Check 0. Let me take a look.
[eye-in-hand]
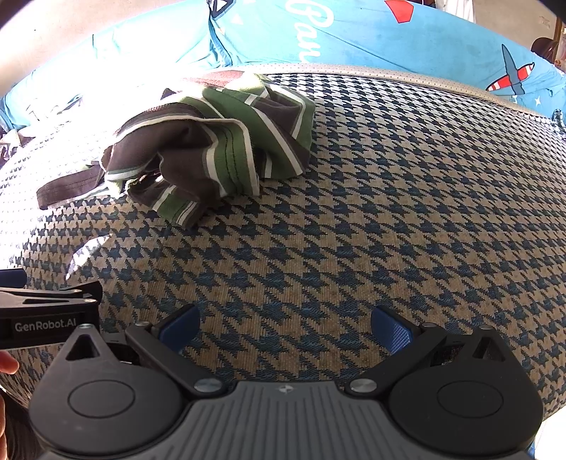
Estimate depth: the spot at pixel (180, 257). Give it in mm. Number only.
176

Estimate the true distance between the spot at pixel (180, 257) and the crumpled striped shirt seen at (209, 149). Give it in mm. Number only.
78

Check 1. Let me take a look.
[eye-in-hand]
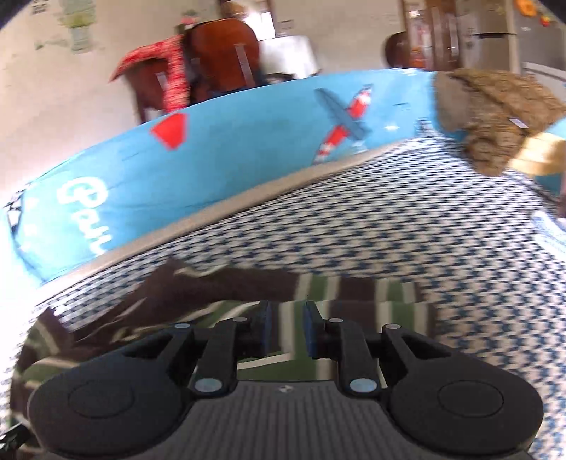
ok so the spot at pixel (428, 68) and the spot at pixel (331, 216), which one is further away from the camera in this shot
spot at pixel (428, 68)

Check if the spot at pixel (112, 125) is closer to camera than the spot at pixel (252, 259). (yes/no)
no

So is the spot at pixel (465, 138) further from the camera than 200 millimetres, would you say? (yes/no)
yes

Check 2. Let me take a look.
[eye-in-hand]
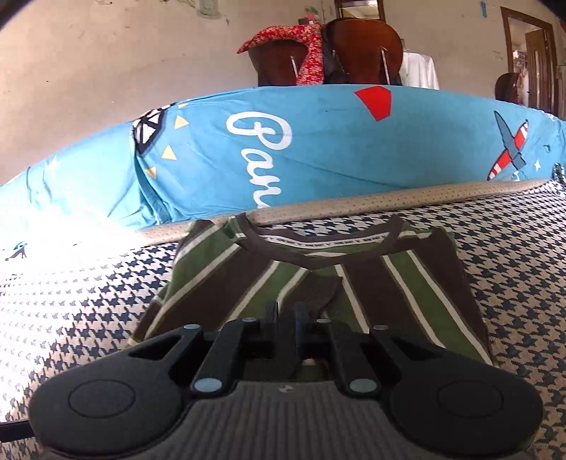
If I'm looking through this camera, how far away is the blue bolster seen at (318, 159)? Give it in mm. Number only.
340

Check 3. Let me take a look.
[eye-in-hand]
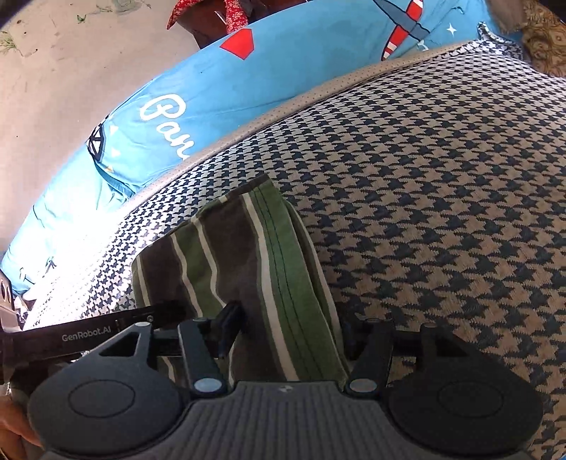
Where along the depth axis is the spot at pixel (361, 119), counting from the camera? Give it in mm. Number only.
295

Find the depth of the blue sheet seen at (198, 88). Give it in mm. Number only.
372

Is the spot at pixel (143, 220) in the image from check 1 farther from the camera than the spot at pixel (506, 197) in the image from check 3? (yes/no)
yes

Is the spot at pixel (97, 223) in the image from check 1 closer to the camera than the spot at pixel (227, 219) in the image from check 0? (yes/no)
no

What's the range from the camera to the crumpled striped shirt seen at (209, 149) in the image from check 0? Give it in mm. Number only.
168

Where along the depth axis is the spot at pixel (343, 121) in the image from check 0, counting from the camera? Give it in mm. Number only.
272

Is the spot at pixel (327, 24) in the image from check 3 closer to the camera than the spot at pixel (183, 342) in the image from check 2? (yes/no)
no

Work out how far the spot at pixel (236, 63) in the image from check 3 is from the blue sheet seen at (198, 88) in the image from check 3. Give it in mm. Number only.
77

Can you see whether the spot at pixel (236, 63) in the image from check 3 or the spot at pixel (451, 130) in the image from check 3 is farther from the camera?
spot at pixel (236, 63) in the image from check 3

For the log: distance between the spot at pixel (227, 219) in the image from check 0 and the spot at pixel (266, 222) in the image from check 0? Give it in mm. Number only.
30

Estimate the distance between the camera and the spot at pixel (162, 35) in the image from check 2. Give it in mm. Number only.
811

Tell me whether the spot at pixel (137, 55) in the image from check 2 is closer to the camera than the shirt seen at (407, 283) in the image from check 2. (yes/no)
no

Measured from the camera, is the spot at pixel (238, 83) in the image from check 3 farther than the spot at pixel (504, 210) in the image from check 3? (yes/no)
yes

